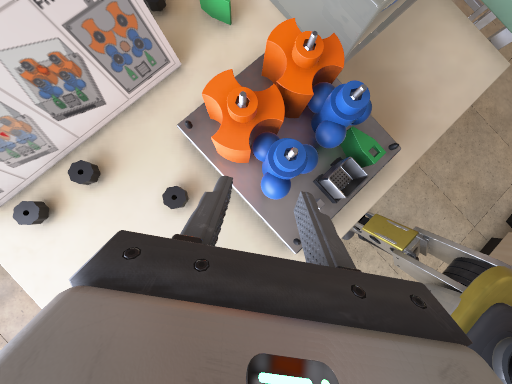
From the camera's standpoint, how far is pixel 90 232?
1.003 ft

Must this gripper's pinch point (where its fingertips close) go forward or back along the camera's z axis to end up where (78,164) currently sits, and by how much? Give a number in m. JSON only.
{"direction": "forward", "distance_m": 0.140}

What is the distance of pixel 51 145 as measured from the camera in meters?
0.288

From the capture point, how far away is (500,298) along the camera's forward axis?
12.34 inches

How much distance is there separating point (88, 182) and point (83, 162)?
1.25 inches

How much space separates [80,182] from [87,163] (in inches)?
1.23

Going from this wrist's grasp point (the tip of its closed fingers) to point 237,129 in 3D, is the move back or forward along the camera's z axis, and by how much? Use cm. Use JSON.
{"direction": "forward", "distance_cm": 7.6}

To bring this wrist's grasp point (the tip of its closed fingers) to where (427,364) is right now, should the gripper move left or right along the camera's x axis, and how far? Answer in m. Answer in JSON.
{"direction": "right", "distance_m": 0.034}

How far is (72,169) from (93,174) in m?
0.031

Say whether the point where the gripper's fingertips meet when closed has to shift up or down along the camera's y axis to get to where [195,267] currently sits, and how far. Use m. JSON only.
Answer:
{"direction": "down", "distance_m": 0.020}

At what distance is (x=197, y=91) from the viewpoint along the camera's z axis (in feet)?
1.101

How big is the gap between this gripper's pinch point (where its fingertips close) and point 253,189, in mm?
139

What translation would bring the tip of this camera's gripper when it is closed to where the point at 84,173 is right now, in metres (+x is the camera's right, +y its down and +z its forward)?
(-0.275, -0.031, 0.140)

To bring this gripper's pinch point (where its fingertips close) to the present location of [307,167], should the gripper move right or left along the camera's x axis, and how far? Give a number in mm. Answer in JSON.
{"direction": "right", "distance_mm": 62}

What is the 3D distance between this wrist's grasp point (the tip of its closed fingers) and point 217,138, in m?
0.112

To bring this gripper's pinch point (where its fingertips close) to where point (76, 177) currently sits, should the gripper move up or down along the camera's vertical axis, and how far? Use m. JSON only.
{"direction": "up", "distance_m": 0.025}

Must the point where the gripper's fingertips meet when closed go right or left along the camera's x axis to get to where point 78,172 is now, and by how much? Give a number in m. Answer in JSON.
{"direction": "left", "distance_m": 0.285}

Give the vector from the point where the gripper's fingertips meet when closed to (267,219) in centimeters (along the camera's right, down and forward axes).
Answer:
(1.1, 4.0, 13.7)

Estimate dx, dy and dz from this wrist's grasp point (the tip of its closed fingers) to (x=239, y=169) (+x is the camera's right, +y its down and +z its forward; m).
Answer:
(-0.033, -0.037, 0.139)

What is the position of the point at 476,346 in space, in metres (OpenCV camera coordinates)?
(0.349, 0.245, 0.297)
